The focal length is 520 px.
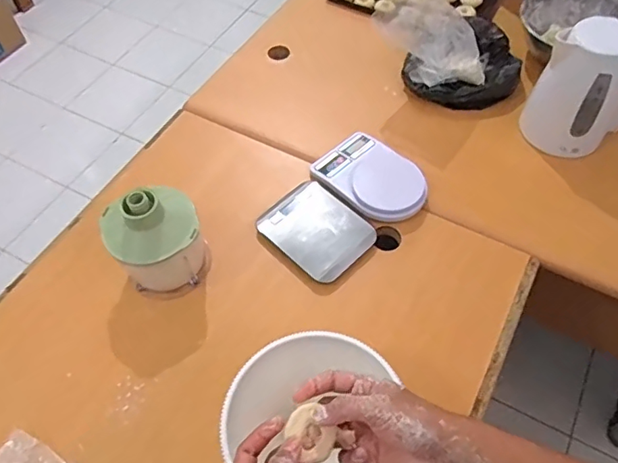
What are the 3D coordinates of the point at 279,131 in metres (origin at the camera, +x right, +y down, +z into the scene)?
(-0.058, -0.201, 1.046)

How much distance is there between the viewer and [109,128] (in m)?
2.064

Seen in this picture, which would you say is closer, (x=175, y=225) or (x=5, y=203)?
(x=175, y=225)

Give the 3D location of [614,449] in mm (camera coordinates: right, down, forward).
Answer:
(793, 567, 1336)

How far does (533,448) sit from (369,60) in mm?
880

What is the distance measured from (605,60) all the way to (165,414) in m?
0.880

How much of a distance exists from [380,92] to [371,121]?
8.2 centimetres

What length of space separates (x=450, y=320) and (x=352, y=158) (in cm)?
33.1

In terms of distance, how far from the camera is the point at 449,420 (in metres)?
0.424

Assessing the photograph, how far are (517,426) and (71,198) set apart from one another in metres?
1.553

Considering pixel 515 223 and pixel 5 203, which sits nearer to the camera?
pixel 515 223

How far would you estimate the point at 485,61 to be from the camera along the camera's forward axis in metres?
1.047

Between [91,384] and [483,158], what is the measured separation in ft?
2.471

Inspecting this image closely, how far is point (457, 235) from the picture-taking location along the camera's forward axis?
86.6 cm

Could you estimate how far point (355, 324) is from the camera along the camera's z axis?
2.704ft

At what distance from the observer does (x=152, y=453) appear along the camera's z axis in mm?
706

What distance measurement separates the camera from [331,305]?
32.73 inches

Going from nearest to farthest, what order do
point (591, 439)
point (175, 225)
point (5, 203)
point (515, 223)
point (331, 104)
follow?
point (175, 225) → point (515, 223) → point (331, 104) → point (591, 439) → point (5, 203)

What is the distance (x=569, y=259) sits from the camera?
2.758 feet

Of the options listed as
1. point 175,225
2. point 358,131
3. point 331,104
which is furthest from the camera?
point 331,104

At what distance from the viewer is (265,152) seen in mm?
993

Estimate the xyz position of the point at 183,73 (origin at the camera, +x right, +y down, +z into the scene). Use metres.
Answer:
(-0.494, -0.621, 2.064)

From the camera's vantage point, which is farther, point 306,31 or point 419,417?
point 306,31
